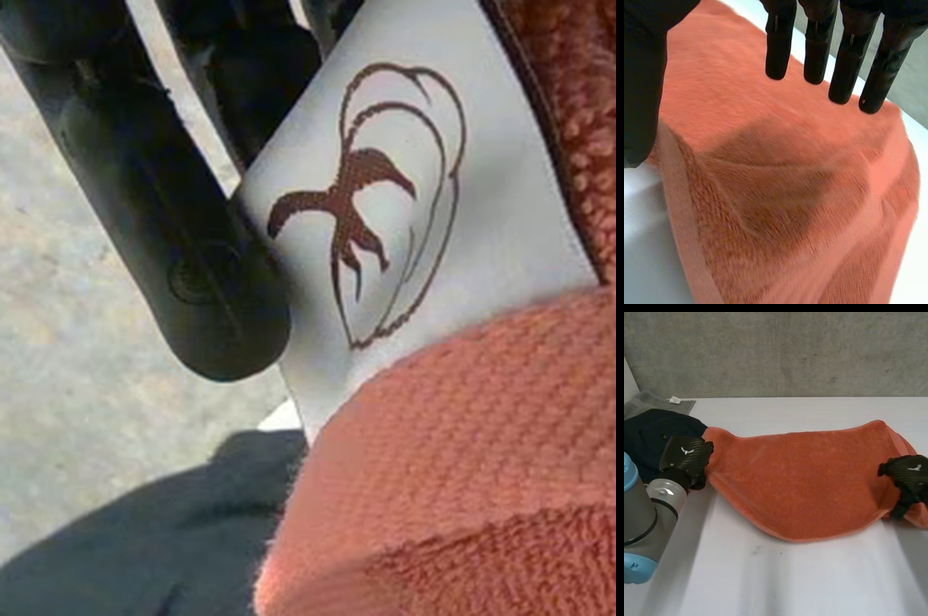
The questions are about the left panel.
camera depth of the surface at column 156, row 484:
394 millimeters
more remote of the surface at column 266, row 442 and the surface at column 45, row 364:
the surface at column 45, row 364
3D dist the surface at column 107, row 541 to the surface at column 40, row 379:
305 millimeters
